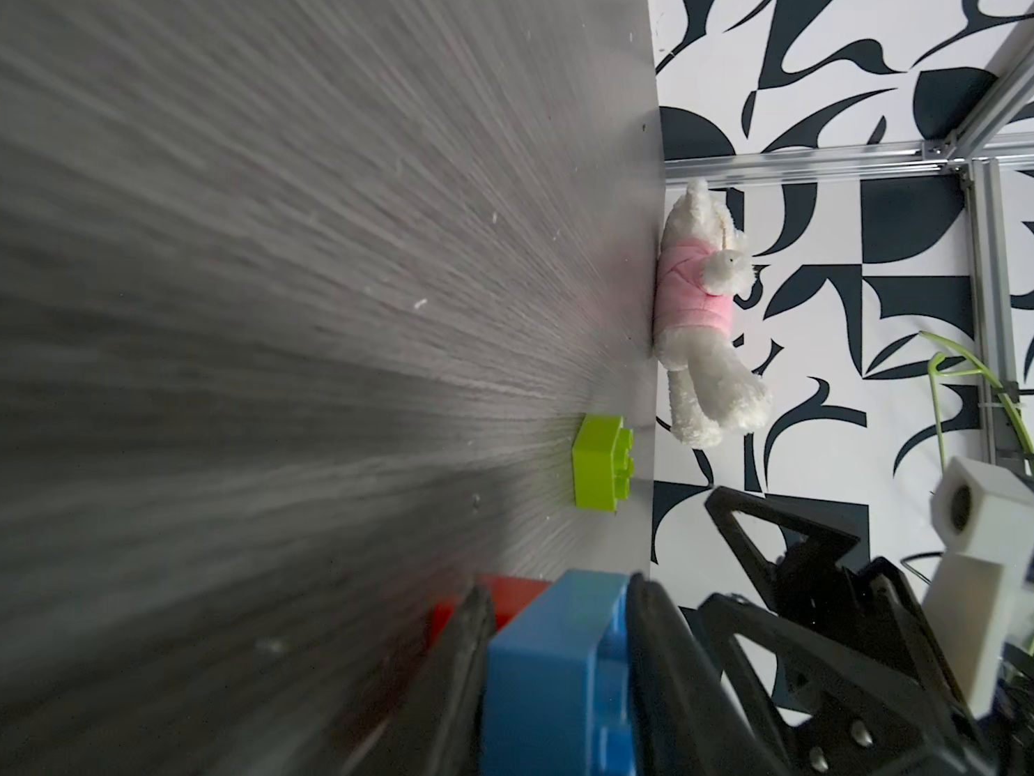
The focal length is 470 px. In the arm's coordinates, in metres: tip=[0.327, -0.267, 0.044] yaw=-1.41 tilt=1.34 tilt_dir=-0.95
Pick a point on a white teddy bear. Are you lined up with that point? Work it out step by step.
White teddy bear: pixel (717, 392)
Spot straight below the gripper: (430, 593)
Error right in the image ≈ 0.414 m
Error up in the image ≈ 0.001 m
Image right, in the arm's axes = (cos(yaw), sin(yaw)) = (cos(-1.41), sin(-1.41)) = (0.160, -0.987)
Image up, in the arm's axes = (-sin(yaw), cos(yaw)) = (0.987, 0.160)
Move = error right · image right + error up · image up = 0.414 · (0.160, -0.987) + 0.001 · (0.987, 0.160) = (0.067, -0.408) m
Goal = tip + move = (0.327, -0.267) + (0.067, -0.408) = (0.394, -0.675) m
Distance to move = √(0.067² + (-0.408)²) = 0.413 m
Lined up (within 0.02 m)? 0.413 ≥ 0.02, so no
